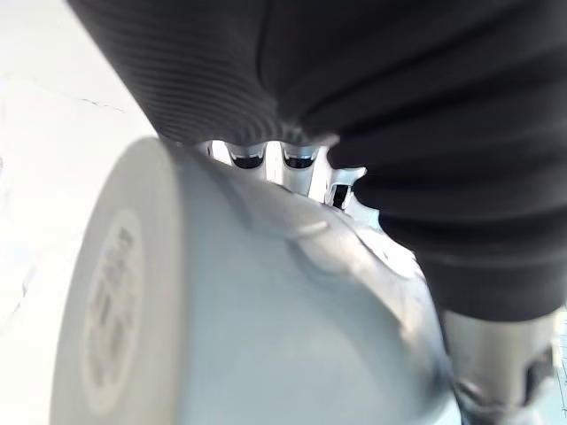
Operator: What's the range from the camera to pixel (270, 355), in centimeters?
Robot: Approximately 6.5 centimeters
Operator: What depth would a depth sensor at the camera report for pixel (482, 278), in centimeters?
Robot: Approximately 6.2 centimeters
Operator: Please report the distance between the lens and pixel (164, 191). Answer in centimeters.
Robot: Approximately 8.9 centimeters
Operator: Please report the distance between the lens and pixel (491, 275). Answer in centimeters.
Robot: Approximately 6.0 centimeters
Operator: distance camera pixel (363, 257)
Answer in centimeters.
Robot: Approximately 8.3 centimeters
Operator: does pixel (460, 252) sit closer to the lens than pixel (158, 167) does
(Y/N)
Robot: Y
